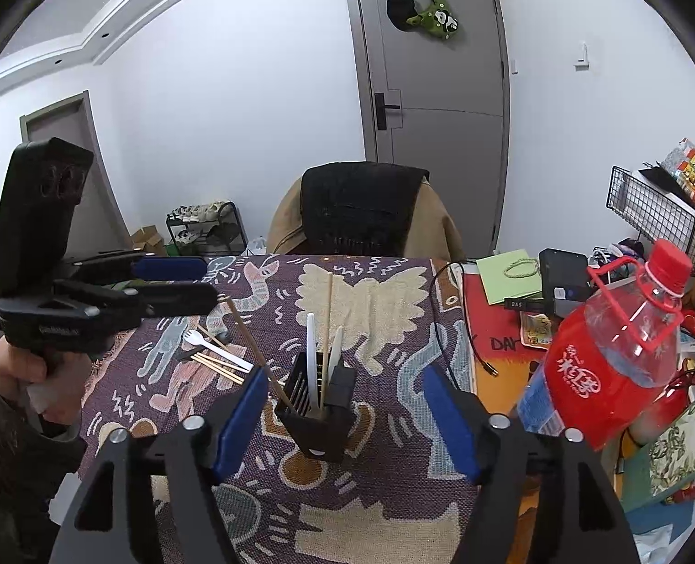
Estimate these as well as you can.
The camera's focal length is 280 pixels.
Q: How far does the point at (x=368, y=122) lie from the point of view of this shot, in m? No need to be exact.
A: roughly 1.46 m
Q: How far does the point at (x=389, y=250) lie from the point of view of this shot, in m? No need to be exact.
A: roughly 0.64 m
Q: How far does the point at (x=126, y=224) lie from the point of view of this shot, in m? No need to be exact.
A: roughly 2.14 m
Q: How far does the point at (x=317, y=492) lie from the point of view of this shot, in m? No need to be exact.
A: roughly 0.24 m
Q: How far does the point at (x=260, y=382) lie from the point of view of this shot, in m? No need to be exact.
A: roughly 0.12 m
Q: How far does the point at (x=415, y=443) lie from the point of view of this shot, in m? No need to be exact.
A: roughly 0.28 m
